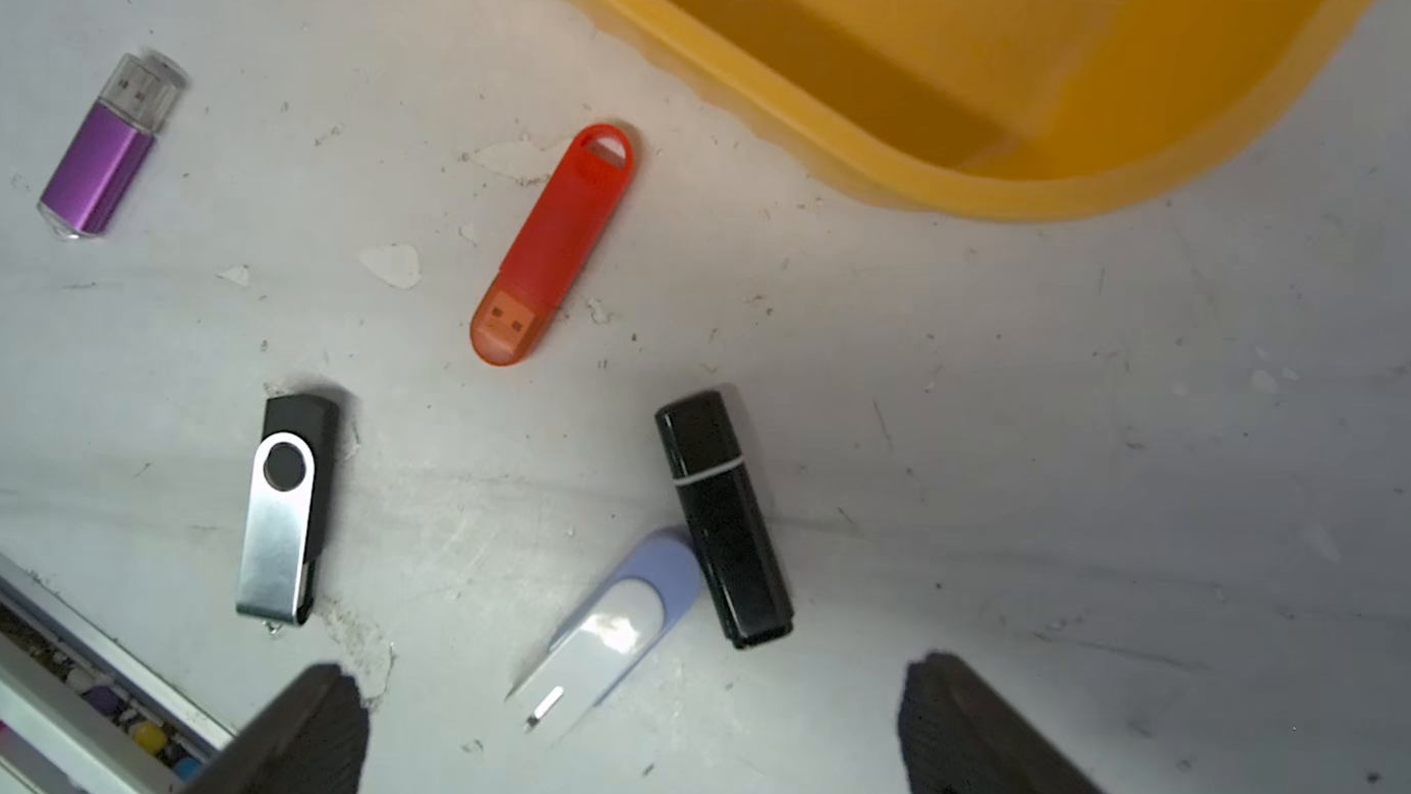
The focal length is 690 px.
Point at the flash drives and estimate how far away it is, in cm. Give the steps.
Position in the image: (558, 239)
Edges: (486, 363), (622, 126)
Span in the image = √((622 - 486)² + (363 - 126)²) = 273 px
Actual span ≈ 6.6 cm
Depth = focal length × actual span / span in the image = 690 × 6.6 / 273 = 16.7 cm
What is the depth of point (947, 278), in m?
0.170
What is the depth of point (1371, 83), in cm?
16.0
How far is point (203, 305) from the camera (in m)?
0.194
